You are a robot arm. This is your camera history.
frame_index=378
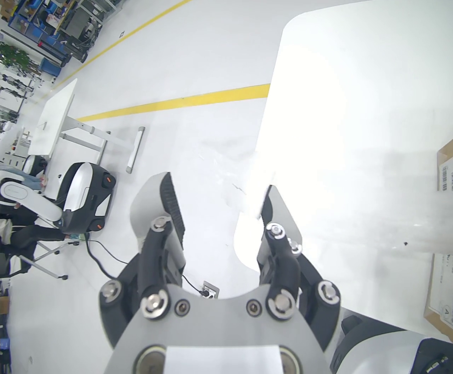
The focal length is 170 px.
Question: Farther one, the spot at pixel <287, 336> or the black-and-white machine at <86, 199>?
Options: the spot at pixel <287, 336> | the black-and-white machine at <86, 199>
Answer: the black-and-white machine at <86, 199>

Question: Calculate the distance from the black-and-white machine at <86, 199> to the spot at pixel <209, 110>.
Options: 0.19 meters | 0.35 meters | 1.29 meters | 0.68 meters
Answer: 1.29 meters

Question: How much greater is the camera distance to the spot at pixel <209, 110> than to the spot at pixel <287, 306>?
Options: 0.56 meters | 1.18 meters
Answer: 1.18 meters

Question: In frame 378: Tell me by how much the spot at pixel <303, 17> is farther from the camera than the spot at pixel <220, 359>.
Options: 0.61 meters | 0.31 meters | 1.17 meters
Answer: 0.31 meters

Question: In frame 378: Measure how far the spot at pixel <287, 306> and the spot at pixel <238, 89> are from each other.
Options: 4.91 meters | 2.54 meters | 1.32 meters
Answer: 1.32 meters

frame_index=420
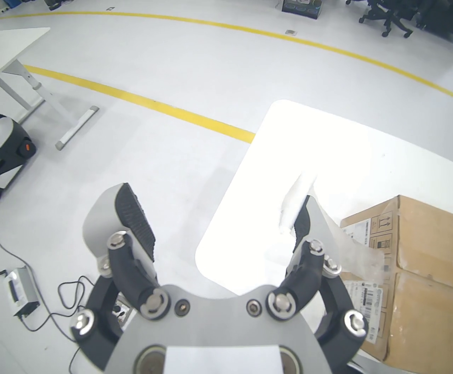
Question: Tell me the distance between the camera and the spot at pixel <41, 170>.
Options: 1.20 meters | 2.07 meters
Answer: 1.20 meters

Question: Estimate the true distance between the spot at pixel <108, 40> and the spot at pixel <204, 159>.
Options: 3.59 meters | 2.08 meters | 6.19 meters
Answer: 2.08 meters

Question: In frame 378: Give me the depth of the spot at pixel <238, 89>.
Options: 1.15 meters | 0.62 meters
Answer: 1.15 meters

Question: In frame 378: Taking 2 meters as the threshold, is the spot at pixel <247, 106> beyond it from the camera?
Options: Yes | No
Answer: No

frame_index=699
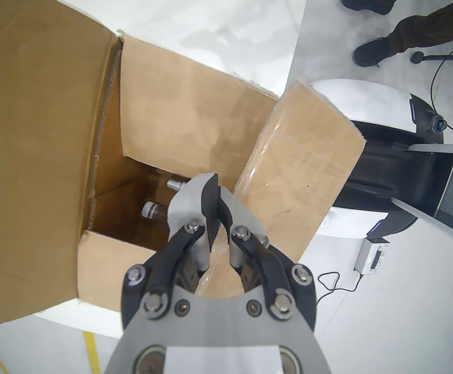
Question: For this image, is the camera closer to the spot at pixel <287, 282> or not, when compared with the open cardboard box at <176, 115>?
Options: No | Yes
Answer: Yes

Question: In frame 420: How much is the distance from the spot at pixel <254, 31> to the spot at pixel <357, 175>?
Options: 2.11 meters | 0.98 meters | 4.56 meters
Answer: 2.11 meters

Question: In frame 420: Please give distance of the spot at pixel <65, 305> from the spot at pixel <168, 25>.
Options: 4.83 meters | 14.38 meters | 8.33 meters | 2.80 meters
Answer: 2.80 meters

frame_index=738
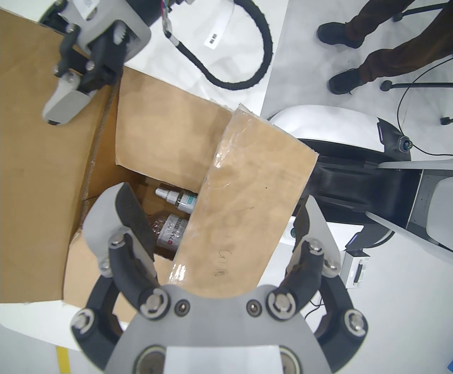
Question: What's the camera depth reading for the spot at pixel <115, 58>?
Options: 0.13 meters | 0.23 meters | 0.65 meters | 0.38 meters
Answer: 0.13 meters

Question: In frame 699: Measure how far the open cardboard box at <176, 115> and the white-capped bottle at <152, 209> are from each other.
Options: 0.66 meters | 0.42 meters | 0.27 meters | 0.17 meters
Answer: 0.17 meters

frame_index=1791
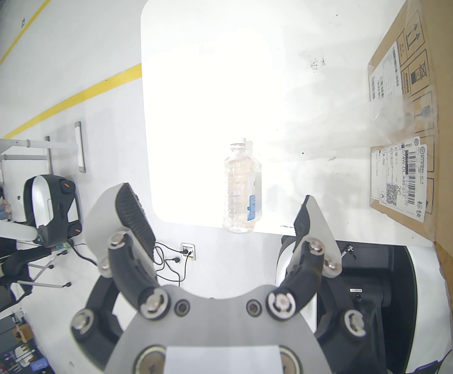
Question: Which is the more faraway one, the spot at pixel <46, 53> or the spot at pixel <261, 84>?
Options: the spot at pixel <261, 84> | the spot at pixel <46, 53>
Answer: the spot at pixel <46, 53>

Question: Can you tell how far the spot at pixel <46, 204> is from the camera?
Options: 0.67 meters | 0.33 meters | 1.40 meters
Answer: 1.40 meters

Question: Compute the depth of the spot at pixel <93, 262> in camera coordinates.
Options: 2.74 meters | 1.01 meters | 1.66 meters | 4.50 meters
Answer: 1.66 meters

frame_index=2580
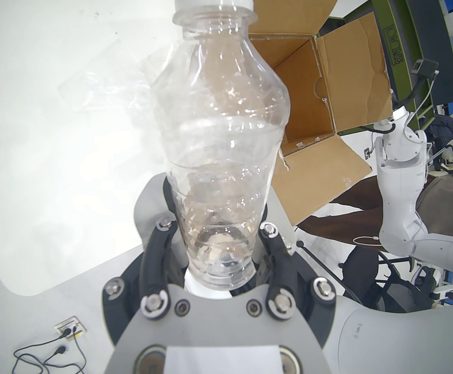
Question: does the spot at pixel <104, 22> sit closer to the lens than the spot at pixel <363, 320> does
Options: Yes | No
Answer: Yes

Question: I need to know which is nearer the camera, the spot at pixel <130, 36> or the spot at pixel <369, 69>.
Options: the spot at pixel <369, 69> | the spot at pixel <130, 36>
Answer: the spot at pixel <369, 69>

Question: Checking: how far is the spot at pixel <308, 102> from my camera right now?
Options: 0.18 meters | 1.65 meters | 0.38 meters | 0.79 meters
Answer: 0.38 meters

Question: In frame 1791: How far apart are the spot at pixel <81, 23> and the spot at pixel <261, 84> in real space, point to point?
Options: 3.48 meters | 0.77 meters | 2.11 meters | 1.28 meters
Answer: 2.11 meters

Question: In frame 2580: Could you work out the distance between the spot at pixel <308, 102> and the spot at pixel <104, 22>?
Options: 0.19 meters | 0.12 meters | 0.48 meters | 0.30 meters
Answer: 0.48 meters

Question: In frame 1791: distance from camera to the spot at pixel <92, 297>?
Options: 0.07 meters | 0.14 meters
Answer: 0.07 meters

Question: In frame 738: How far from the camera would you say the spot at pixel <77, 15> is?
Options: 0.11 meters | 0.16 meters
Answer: 0.11 meters

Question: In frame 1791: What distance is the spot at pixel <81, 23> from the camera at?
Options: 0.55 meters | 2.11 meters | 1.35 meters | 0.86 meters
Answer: 1.35 meters

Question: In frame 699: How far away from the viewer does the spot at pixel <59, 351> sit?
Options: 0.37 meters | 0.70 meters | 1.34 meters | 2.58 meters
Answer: 1.34 meters

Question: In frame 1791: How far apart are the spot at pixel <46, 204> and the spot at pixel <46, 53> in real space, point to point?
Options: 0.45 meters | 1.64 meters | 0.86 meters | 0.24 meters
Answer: 1.64 meters

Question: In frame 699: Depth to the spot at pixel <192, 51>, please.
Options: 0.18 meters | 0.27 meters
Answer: 0.27 meters

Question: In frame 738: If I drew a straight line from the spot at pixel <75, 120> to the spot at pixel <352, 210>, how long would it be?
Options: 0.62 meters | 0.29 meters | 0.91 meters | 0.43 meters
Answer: 0.91 meters

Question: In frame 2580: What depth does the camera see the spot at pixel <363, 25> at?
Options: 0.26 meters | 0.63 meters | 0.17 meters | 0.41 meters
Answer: 0.26 meters

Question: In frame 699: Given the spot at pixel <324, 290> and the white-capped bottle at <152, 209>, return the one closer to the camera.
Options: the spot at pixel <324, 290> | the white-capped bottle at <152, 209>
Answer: the white-capped bottle at <152, 209>

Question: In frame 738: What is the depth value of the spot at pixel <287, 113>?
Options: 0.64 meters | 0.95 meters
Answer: 0.64 meters

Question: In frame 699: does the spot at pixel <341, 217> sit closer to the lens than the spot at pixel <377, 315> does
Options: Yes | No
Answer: Yes

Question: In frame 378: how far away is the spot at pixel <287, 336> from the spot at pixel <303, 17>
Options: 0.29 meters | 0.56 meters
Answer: 0.56 meters

